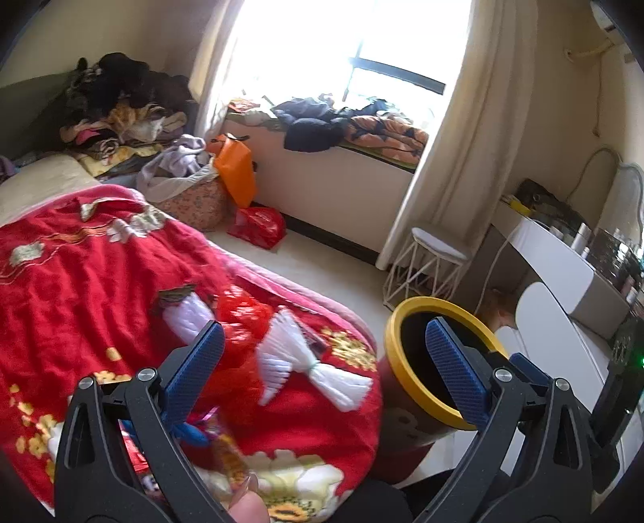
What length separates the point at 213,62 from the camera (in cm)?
119.3

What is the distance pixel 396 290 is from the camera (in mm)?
1183

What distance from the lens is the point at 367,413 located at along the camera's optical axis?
0.249 metres

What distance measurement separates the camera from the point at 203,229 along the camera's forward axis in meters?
1.368

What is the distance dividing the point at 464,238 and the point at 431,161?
0.489 m

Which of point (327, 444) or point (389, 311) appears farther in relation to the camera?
point (389, 311)

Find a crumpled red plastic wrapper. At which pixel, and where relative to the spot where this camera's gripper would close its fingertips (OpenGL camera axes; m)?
(241, 317), offset (-0.077, -0.024, -0.094)

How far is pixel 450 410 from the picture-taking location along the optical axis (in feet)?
0.755

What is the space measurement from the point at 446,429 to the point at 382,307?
3.306 ft

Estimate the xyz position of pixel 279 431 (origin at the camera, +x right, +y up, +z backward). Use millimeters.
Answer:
(-41, -168, -193)

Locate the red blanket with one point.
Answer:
[80, 290]

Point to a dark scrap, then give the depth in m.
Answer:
(173,295), 0.232 m

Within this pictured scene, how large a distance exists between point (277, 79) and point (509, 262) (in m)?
2.354

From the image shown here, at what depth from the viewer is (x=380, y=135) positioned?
127.7 cm

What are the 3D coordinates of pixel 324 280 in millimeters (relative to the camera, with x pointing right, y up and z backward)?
(15, -129, -1340)

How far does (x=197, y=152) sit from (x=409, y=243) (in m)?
1.303

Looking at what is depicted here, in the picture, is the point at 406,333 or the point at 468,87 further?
the point at 468,87

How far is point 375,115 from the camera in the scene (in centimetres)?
129.6

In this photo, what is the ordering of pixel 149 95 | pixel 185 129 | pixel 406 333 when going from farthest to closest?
1. pixel 185 129
2. pixel 149 95
3. pixel 406 333

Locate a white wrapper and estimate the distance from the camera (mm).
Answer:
[185, 316], 235 mm

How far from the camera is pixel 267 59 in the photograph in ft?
5.864
